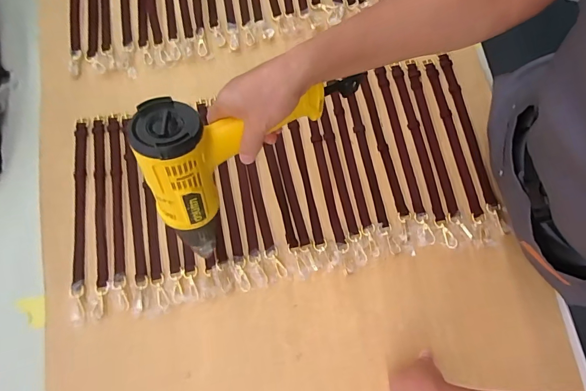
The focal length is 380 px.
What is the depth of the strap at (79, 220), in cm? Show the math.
Opposite edges: (80, 121), (77, 318)
Real size ~ 32.0 cm
Size in pixels = sqrt((80 - 77)**2 + (318 - 121)**2) = 197 px
Distance from the camera = focal length * real size / size in pixels = 380 * 32.0 / 197 = 61.7 cm
